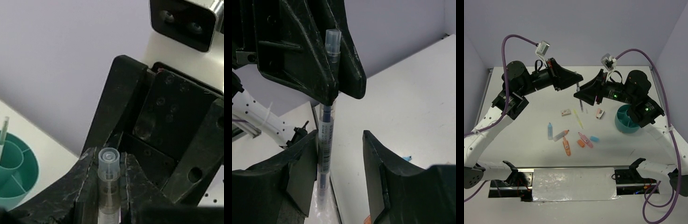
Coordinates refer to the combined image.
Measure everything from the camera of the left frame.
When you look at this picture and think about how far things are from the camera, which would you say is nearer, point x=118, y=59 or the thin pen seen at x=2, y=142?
point x=118, y=59
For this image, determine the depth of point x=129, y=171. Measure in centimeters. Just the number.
11.3
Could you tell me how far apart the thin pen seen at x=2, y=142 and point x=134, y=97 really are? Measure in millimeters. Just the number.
427
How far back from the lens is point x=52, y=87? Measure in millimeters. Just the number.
804
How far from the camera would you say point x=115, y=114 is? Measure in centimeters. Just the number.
19.5
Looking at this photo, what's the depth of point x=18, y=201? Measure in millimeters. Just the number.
559
